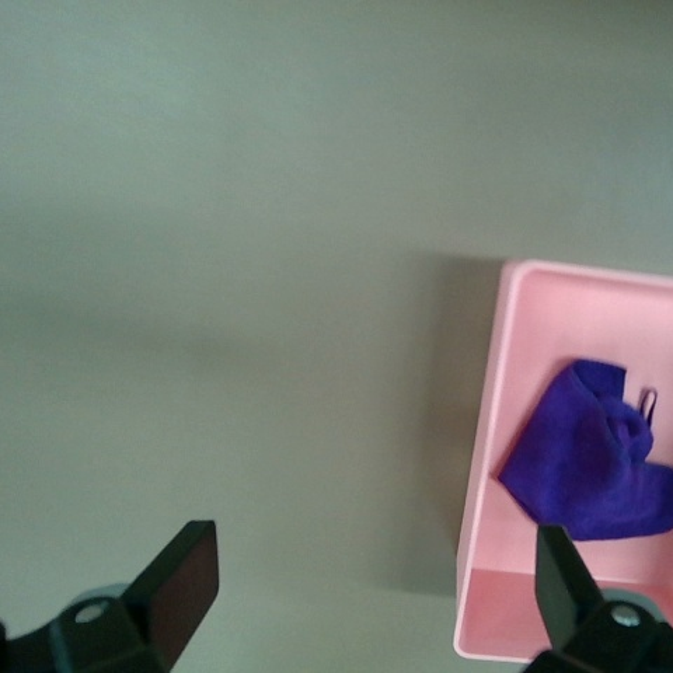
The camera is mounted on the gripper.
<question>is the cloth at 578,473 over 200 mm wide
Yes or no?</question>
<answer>no</answer>
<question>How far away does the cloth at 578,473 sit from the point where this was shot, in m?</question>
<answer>0.47 m</answer>
